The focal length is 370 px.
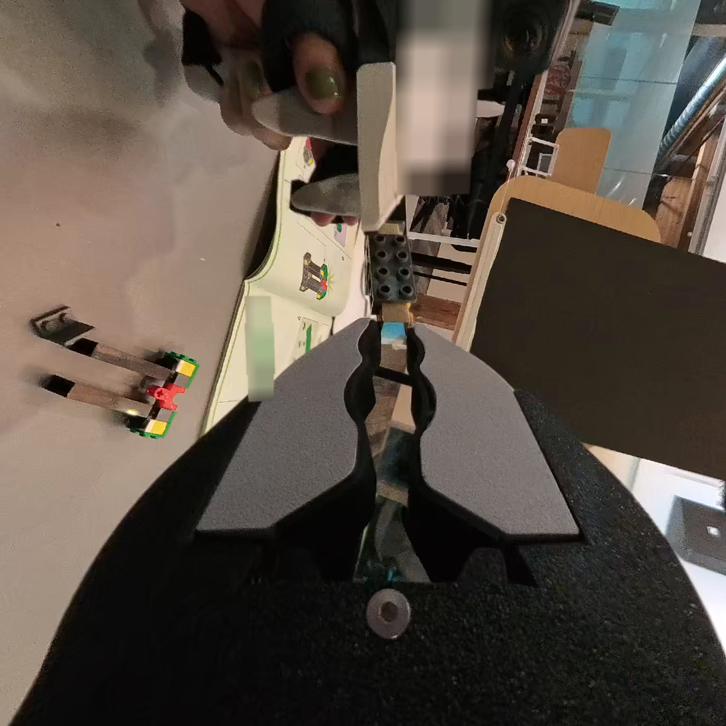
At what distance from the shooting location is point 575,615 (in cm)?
4.9

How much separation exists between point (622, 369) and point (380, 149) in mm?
495

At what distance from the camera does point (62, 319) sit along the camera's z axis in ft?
0.636

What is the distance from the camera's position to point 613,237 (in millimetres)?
467

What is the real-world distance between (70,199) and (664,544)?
0.250 meters

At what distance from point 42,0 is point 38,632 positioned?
1.034ft

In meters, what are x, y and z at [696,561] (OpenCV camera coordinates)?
(2.641, 1.560, 2.781)

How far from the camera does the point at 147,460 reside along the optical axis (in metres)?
0.273

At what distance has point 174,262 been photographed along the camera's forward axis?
0.809 ft

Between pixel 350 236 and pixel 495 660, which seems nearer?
pixel 495 660

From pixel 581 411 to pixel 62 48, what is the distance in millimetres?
558

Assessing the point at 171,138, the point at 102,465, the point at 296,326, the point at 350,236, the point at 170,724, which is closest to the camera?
the point at 170,724

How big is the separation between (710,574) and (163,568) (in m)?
4.178

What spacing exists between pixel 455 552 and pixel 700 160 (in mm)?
5512

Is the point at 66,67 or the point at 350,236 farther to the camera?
the point at 350,236

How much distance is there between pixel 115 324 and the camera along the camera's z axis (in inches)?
8.80

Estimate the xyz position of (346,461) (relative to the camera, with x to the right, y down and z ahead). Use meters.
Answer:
(-0.003, 0.020, 0.076)

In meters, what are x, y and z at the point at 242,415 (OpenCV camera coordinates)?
(-0.027, 0.012, 0.089)

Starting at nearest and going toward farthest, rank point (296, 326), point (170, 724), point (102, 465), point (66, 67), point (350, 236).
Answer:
1. point (170, 724)
2. point (66, 67)
3. point (102, 465)
4. point (296, 326)
5. point (350, 236)

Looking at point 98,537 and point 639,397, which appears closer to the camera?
point 98,537

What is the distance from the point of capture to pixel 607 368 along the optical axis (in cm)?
47.4

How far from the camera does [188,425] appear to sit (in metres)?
0.301

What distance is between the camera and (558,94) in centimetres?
380.1
